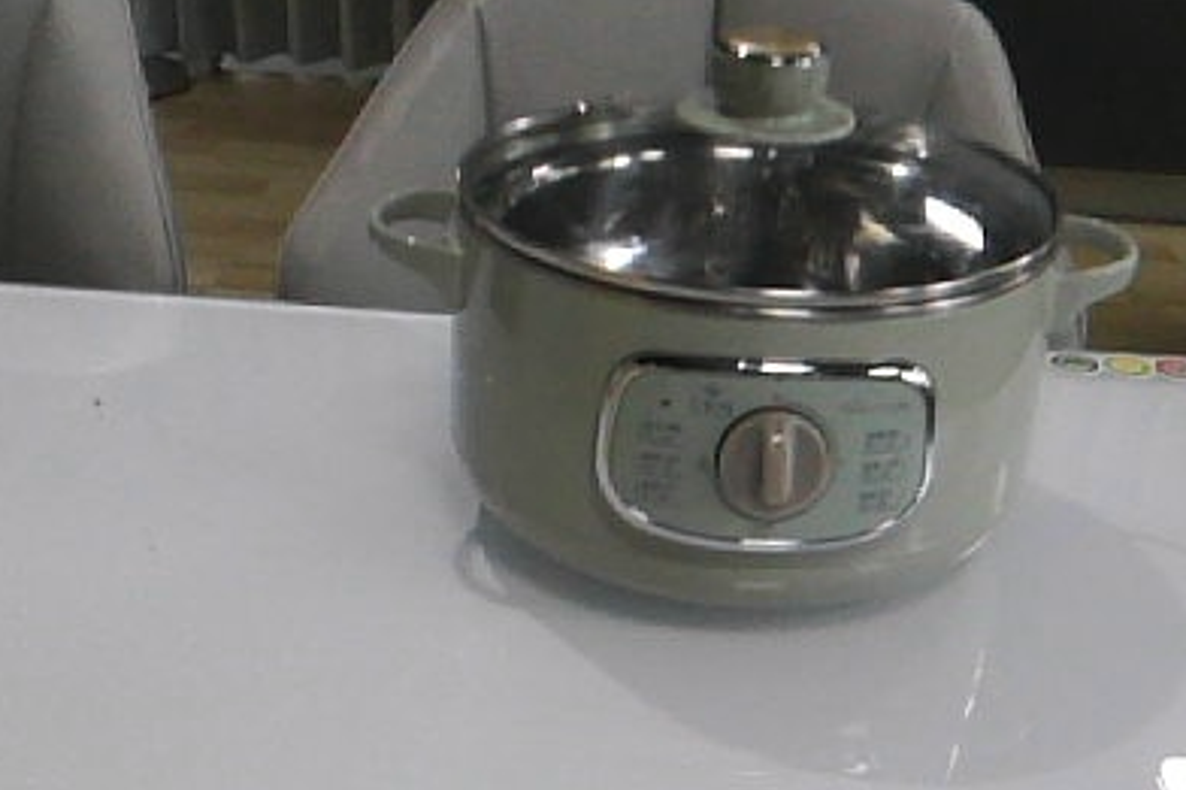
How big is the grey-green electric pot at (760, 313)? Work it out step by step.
True span ≈ 24.7 cm
Edges: (462, 171), (1011, 491)
Span in pixels = √((1011 - 462)² + (491 - 171)²) = 635 px
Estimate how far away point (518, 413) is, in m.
0.55
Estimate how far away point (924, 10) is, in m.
0.90
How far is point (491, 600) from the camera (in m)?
0.59
